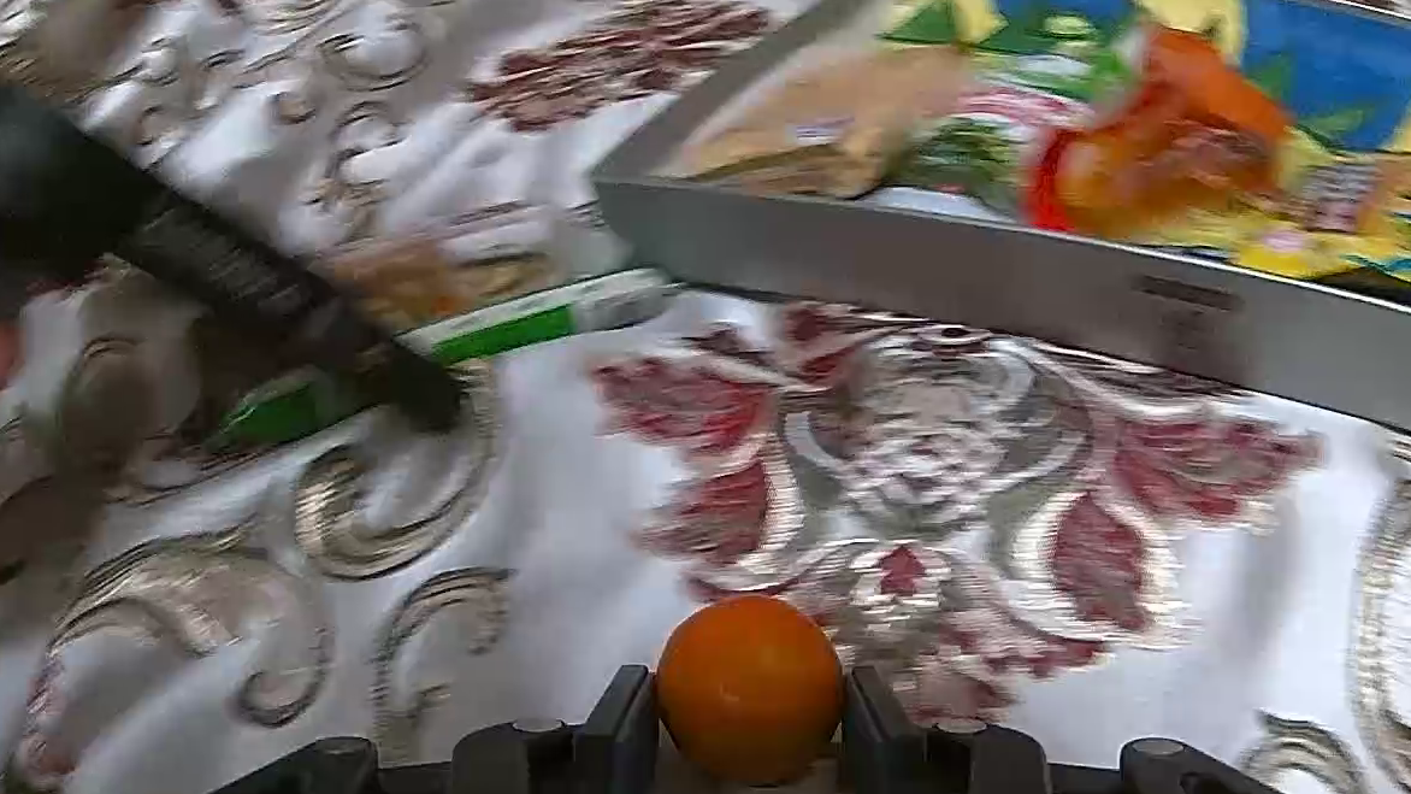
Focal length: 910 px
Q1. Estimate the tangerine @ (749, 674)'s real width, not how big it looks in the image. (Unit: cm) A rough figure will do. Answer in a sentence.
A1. The true width of the tangerine @ (749, 674) is 3 cm.

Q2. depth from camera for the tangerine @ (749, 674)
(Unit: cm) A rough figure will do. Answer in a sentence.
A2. Seen from the camera, the tangerine @ (749, 674) lies at a depth of 14 cm.

